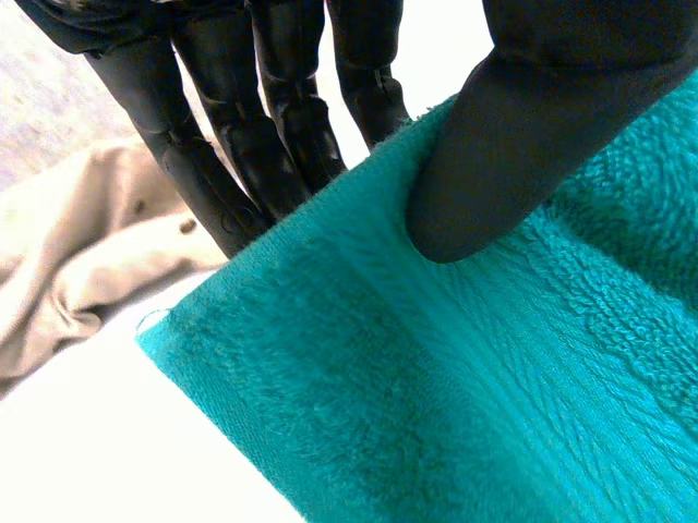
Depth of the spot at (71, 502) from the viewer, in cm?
29.3cm
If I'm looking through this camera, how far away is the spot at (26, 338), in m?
0.394m
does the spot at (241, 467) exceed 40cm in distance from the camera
No
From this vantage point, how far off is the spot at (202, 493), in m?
0.275m
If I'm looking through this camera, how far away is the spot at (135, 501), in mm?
281mm
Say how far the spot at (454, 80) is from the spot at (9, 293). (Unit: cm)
54.7cm
